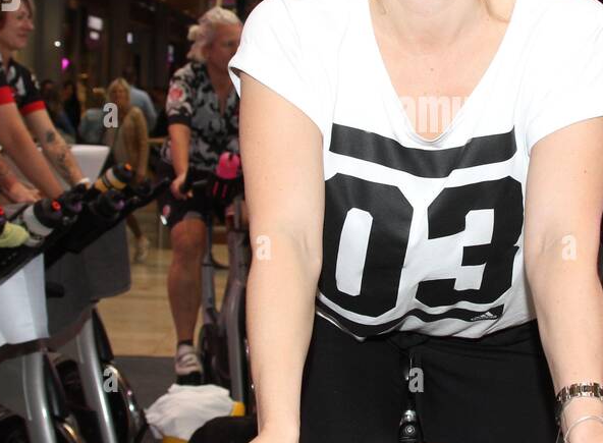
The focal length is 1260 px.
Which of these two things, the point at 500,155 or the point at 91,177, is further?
the point at 91,177

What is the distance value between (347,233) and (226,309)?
3438 millimetres

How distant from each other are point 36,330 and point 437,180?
6.02ft

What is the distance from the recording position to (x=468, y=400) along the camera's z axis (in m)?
1.88

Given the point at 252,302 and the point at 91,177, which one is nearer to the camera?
the point at 252,302

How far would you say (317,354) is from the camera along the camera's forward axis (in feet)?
6.12

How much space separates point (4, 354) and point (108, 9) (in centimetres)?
2391

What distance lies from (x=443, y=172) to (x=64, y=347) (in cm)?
279

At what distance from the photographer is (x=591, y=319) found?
1396 millimetres

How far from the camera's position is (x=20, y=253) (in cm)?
309

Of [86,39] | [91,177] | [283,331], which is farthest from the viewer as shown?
[86,39]

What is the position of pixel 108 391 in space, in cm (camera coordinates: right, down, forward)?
(-60, 53, 401)

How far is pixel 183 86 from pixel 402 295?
402cm

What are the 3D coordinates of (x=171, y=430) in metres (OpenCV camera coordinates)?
(-0.38, 0.61, 3.78)

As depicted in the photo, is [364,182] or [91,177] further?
[91,177]

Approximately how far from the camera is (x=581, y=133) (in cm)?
147

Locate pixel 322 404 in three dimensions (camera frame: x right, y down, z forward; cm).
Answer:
(3, 26, 183)

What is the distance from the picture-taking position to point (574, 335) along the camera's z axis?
54.6 inches

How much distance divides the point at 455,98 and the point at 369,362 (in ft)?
1.52

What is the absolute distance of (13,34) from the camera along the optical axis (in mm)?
4835

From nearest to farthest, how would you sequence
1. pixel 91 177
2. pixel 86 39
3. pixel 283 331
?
pixel 283 331 < pixel 91 177 < pixel 86 39

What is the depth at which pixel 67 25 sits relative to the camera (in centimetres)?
2299

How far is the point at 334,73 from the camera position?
1575 mm
